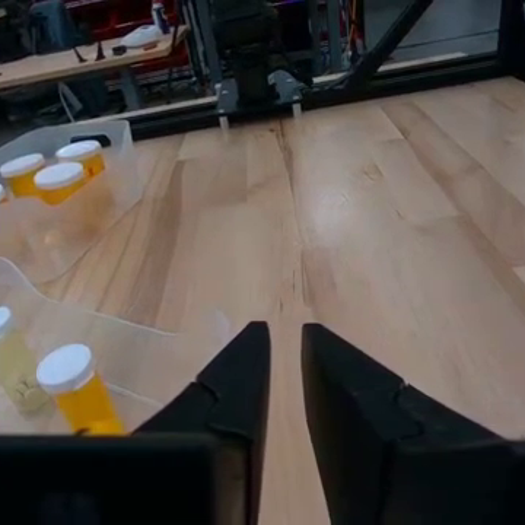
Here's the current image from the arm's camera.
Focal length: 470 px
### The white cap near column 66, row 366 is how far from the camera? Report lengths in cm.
Approximately 22.0 cm.

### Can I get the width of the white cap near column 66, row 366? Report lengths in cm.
Approximately 2.6 cm.

